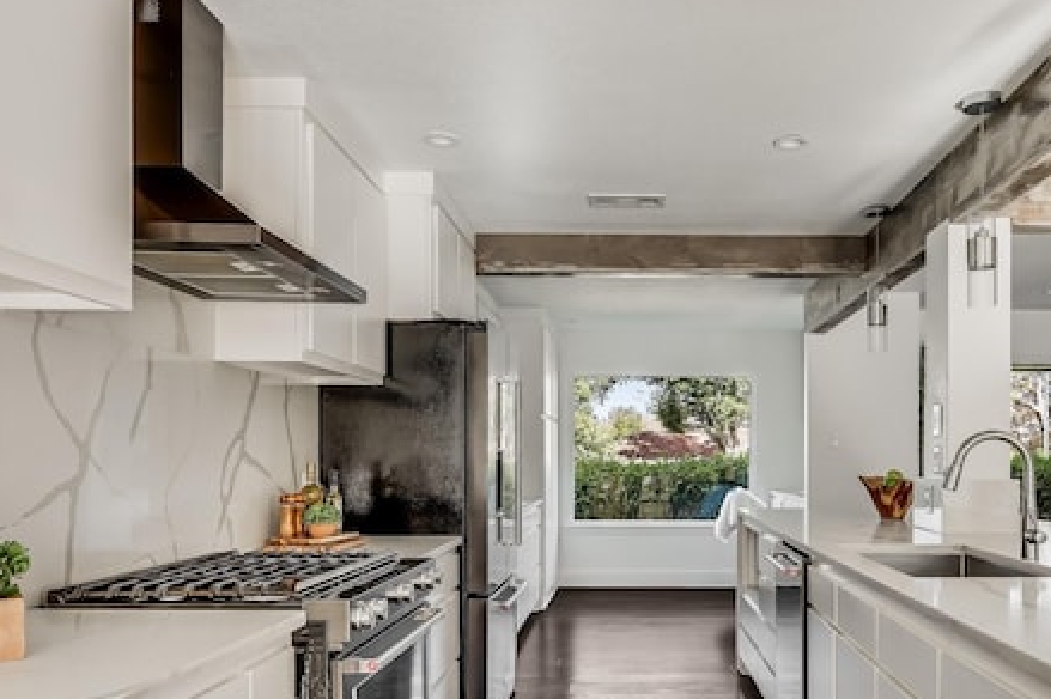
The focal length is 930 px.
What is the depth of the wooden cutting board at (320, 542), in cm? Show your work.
Endpoints: (261, 550), (365, 541)
Physical span ≈ 36.2 cm
Span in pixels = √((365 - 261)² + (550 - 541)²) = 104 px
Distance = focal length × physical span / span in pixels = 930 × 36.2 / 104 = 323.7 cm
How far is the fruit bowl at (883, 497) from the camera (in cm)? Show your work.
Endpoints: (859, 482), (913, 482)
Physical span ≈ 24.5 cm
Span in pixels = 913 - 859 = 54 px
Distance = focal length × physical span / span in pixels = 930 × 24.5 / 54 = 421.9 cm
